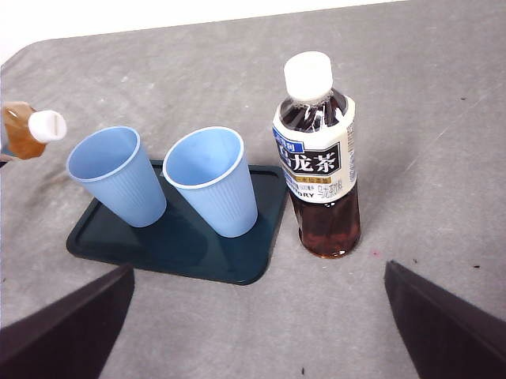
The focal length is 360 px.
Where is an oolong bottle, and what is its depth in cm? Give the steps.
Location: (319, 158)
Endpoints: (280, 156), (354, 153)
Size in pixels = √((354 - 280)² + (156 - 153)²) = 74 px
Physical size ≈ 5.5 cm
Distance = focal length × physical size / size in pixels = 360 × 5.5 / 74 = 26.8 cm
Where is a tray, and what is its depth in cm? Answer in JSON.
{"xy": [198, 256], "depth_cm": 40.1}
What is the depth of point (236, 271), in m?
0.376
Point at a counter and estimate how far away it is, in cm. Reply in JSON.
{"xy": [442, 102], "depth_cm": 46.9}
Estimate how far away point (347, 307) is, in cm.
33.2
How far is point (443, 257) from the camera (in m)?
0.342
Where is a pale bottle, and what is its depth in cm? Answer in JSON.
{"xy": [31, 131], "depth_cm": 38.2}
